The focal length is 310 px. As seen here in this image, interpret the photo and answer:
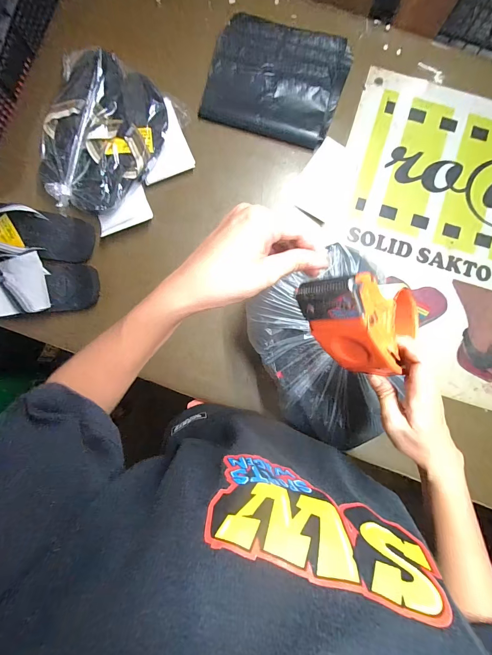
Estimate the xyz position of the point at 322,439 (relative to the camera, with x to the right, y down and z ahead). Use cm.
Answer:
(11.7, 17.0, 47.7)

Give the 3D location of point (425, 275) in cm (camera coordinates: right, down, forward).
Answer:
(36.0, -10.4, 62.9)

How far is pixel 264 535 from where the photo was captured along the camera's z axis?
20.1 cm

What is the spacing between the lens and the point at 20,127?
2.251 ft

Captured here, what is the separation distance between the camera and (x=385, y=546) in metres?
0.219

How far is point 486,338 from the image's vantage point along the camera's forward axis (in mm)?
622

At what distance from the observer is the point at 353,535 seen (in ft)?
0.714

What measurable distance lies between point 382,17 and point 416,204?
40.2cm

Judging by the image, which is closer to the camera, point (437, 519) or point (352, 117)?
point (437, 519)

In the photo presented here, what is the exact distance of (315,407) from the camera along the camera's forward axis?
47.1cm

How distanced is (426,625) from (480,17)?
1116 millimetres

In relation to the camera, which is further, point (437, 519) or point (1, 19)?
point (1, 19)

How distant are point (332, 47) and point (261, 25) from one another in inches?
5.89

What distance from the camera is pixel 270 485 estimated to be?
250 mm

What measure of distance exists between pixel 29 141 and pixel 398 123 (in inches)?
31.65

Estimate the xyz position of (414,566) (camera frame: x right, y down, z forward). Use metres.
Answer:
(0.113, 0.160, 0.211)

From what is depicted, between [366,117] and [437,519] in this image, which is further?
[366,117]

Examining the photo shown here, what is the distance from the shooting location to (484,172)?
64.0cm

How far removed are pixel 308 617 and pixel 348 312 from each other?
19.7 centimetres

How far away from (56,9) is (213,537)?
38.53 inches

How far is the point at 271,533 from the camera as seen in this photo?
0.668 feet
